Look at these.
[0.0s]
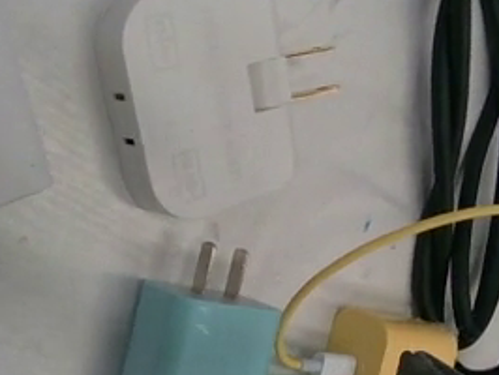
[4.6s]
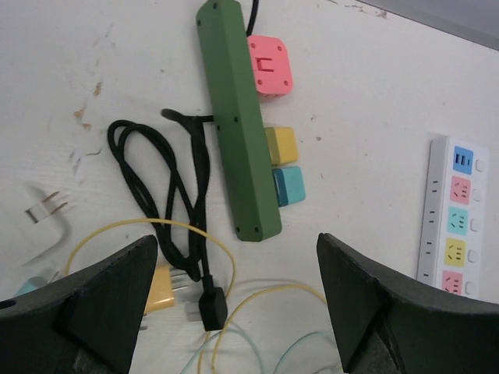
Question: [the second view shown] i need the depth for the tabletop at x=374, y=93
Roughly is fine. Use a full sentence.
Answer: The tabletop at x=374, y=93 sits 41 centimetres from the camera.

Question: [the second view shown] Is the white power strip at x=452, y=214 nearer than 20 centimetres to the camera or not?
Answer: no

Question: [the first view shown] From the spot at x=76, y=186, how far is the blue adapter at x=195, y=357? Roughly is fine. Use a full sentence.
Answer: The distance separating the spot at x=76, y=186 and the blue adapter at x=195, y=357 is roughly 6 centimetres.

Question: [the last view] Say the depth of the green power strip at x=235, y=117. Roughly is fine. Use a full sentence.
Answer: The distance between the camera and the green power strip at x=235, y=117 comes out to 30 centimetres.

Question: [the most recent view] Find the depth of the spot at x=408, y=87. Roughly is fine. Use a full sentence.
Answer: Looking through the camera, the spot at x=408, y=87 is about 43 centimetres away.

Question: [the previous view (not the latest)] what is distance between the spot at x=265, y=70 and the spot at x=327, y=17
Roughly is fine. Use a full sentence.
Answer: The actual distance between the spot at x=265, y=70 and the spot at x=327, y=17 is close to 4 centimetres.

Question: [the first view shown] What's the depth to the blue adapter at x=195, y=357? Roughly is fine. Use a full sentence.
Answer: The depth of the blue adapter at x=195, y=357 is 21 centimetres.

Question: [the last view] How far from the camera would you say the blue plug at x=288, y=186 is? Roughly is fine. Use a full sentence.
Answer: The camera depth at the blue plug at x=288, y=186 is 33 centimetres.

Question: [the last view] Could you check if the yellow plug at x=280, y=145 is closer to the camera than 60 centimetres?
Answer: yes

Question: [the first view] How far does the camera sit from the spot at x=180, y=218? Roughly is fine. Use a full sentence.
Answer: The distance between the camera and the spot at x=180, y=218 comes out to 23 centimetres.

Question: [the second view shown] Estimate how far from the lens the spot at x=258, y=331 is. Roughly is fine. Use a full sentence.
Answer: The z-distance from the camera to the spot at x=258, y=331 is 34 centimetres.

